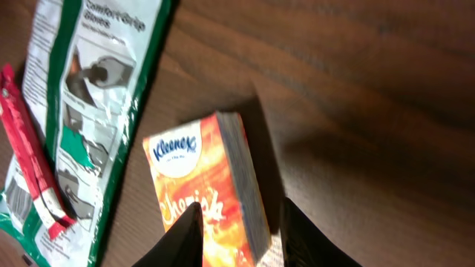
TCP to the red wrapper at pixel (24, 140) along tool axis (centimeters): 10.1
the barcode at pixel (17, 196) distance along gripper axis (centimeters): 9.8
the red wrapper at pixel (24, 140) sideways distance from gripper (centimeters): 17.3 to the left
